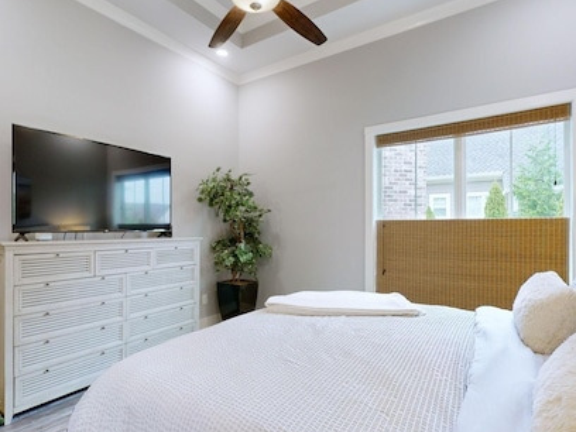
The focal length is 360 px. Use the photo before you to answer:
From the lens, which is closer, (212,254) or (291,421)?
(291,421)

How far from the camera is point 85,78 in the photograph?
118 inches

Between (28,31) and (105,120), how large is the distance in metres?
0.77

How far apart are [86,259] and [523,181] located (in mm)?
3364

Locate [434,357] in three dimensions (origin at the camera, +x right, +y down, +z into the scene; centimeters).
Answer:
(55, 53, 133)

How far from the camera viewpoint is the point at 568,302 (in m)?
1.34

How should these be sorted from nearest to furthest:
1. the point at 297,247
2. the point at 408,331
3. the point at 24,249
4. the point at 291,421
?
the point at 291,421
the point at 408,331
the point at 24,249
the point at 297,247

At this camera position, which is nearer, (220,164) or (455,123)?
(455,123)

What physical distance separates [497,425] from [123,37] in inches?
149

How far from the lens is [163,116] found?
3.60 m

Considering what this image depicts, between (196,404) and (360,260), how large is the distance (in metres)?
2.73

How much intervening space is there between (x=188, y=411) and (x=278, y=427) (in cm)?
28

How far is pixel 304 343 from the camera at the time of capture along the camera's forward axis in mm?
1501

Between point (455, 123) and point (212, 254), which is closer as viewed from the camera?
point (455, 123)

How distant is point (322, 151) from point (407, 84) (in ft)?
3.37

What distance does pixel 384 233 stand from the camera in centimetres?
343

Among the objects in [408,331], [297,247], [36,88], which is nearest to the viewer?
[408,331]

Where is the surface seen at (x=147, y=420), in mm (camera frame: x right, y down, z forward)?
(-427, 621, 1055)

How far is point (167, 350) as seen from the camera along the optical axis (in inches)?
55.1

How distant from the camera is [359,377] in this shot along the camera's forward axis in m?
1.17

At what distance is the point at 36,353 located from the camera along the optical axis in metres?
2.18

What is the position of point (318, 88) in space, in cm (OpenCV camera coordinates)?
(32, -136, 389)

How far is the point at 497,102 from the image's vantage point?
9.58ft
